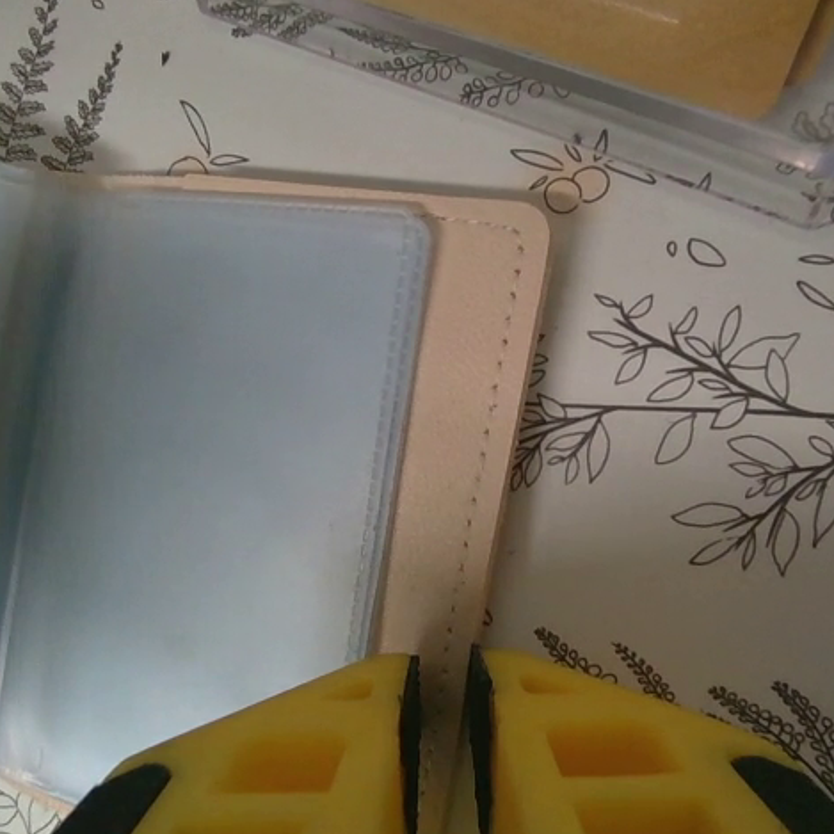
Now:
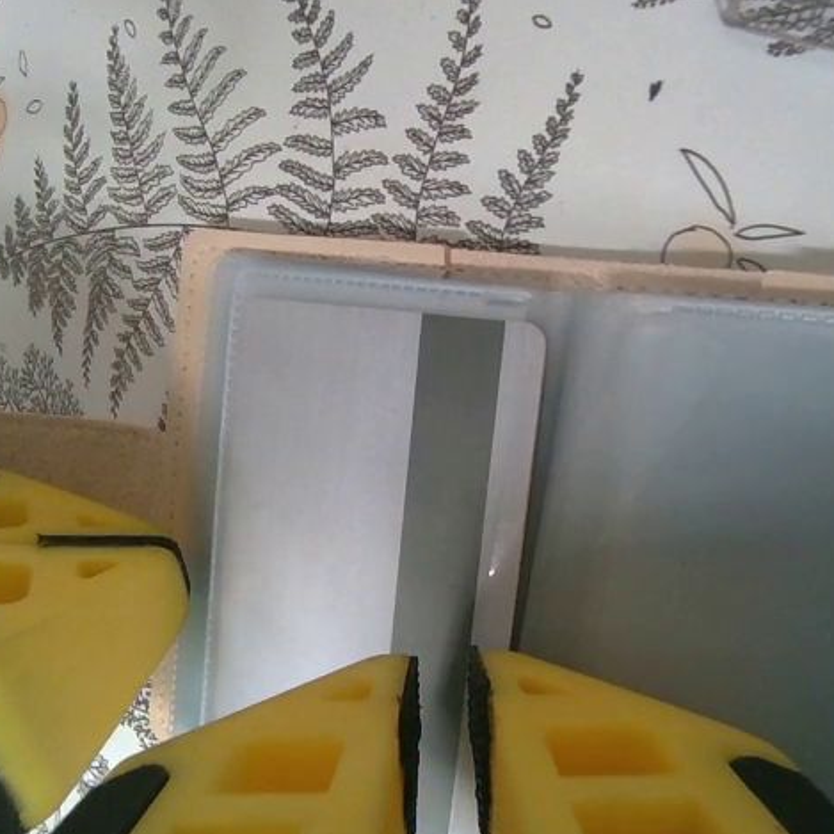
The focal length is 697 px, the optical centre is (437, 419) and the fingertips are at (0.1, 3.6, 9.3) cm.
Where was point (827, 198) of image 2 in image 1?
[264, 136]
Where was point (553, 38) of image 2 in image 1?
[105, 16]
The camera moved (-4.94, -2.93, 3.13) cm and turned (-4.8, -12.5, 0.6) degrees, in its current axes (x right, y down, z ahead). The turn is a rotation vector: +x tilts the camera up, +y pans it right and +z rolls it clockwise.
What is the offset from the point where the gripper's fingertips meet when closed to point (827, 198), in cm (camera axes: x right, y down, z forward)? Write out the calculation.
Same point in image 1: (264, 136)
Lens distortion: small
Without the rotation = (264, 136) rotated by (4.8, 12.5, -0.6) degrees = (413, 76)
Parallax in x = 413 - 827 = -414 px
Pixels from centre = 413 - 437 = -24 px
Depth = (focal length × move right - pixels from centre × move ahead) / parallax = (697 × (-4.94) - (-24) × 3.13) / (-414) = (-3443.18 - (-75.12)) / (-414) = -3368.06 / (-414) = 8.1 cm
Right of the camera = (x - centre x) × depth / focal length = (827 - 437) × 8.1 / 697 = 4.5 cm
Down from the camera = (y - centre y) × depth / focal length = (198 - 419) × 8.1 / 697 = -2.6 cm
From the fingertips = (right, down, depth) - fingertips = (4.5, -2.6, 8.1) - (0.1, 3.6, 9.3) = (4.4, -6.2, -1.2) cm
Between the fingers? no
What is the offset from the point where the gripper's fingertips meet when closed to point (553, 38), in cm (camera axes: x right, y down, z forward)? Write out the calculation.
Same point in image 1: (105, 16)
Lens distortion: small
Without the rotation = (105, 16) rotated by (4.8, 12.5, -0.6) degrees = (260, -28)
Parallax in x = 260 - 553 = -293 px
Pixels from centre = 260 - 437 = -177 px
Depth = (focal length × move right - pixels from centre × move ahead) / parallax = (697 × (-4.94) - (-177) × 3.13) / (-293) = (-3443.18 - (-554.01)) / (-293) = -2889.17 / (-293) = 9.9 cm
Right of the camera = (x - centre x) × depth / focal length = (553 - 437) × 9.9 / 697 = 1.6 cm
Down from the camera = (y - centre y) × depth / focal length = (38 - 419) × 9.9 / 697 = -5.4 cm
From the fingertips = (right, down, depth) - fingertips = (1.6, -5.4, 9.9) - (0.1, 3.6, 9.3) = (1.5, -9.0, 0.6) cm
Between the fingers? no
